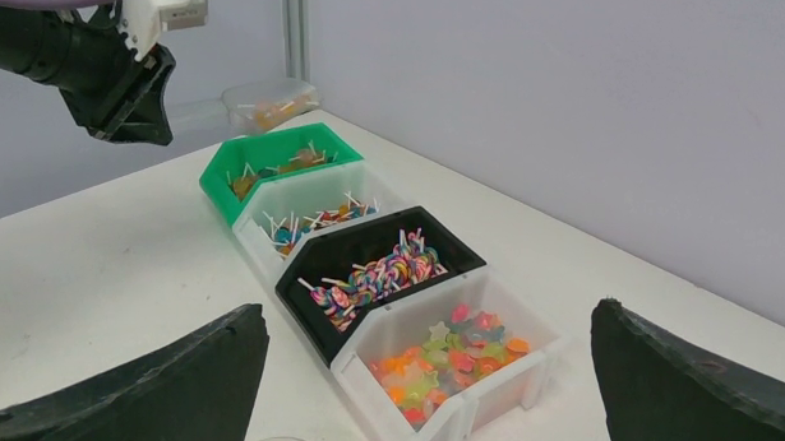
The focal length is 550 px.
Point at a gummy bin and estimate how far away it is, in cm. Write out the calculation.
Pixel: (392, 329)
Endpoints: (410, 296), (488, 422)
Span in the image = √((488 − 410)² + (422 − 296)²) = 148 px
Real span ≈ 13.1 cm
Depth = focal length × real span ÷ span in the image = 550 × 13.1 ÷ 148 = 48.7 cm
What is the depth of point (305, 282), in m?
0.563
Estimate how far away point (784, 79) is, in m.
0.535
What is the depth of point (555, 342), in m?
0.483
